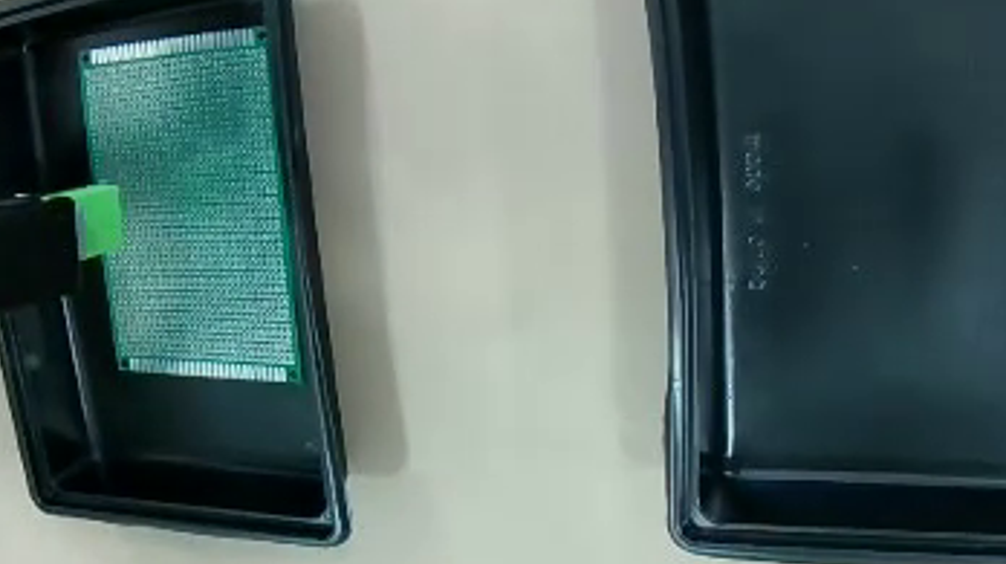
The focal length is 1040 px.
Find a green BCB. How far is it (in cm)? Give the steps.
Position in the image: (212, 195)
Edge pixels: (171, 39), (211, 378)
Apparent span = √((211 − 171)² + (378 − 39)²) = 341 px
Real span ≈ 11.9 cm
Distance from the camera = focal length × real span / apparent span = 1040 × 11.9 / 341 = 36.3 cm
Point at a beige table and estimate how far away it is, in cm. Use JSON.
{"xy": [487, 122], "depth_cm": 29.6}
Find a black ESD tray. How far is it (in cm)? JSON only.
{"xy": [183, 478], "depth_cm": 37.2}
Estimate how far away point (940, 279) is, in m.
0.26
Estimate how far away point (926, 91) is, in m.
0.25
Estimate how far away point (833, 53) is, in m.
0.25
